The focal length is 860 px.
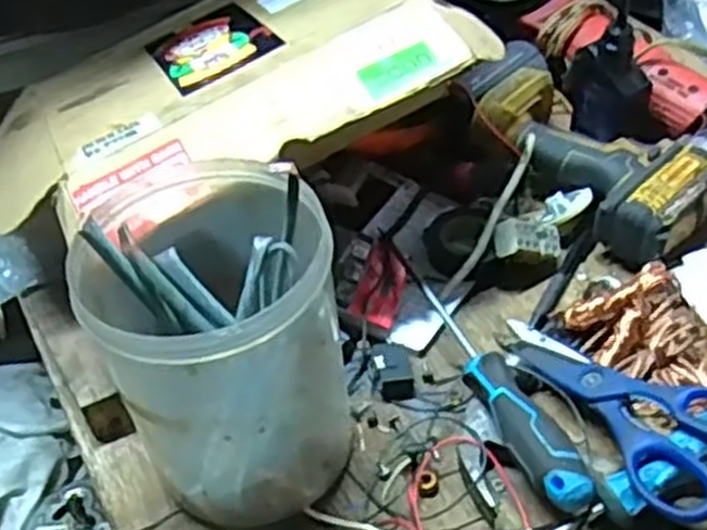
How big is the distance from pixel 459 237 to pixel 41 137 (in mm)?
312

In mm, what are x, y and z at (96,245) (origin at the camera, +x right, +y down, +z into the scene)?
(-138, -10, 463)

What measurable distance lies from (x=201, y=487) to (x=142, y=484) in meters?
0.076

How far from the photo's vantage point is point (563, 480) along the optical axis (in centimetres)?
47.5

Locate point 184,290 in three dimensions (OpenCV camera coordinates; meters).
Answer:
(-0.096, 0.014, 0.487)

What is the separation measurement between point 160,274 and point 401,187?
0.266 meters

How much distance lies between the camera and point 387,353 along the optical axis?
0.595 metres

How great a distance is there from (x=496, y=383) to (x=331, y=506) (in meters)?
0.126

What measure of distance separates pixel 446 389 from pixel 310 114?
0.663 feet

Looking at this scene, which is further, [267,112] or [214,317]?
[267,112]

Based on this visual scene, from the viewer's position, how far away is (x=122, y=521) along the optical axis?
0.532 meters

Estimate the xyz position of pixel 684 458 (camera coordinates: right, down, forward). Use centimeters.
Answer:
(18.1, 10.6, 47.1)

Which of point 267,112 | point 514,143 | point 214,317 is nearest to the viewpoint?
point 214,317

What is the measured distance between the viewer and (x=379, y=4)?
0.586 metres

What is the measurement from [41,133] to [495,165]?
34.3cm

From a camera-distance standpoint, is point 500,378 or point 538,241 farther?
point 538,241

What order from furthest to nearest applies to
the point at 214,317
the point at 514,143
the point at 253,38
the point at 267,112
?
1. the point at 514,143
2. the point at 253,38
3. the point at 267,112
4. the point at 214,317

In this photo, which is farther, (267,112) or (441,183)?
(441,183)

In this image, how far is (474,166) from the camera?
0.688 m

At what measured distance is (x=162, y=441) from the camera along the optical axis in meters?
0.487

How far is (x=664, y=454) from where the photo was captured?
48.4 centimetres

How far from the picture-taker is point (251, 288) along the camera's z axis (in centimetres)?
42.4

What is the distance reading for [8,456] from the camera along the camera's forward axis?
830 mm
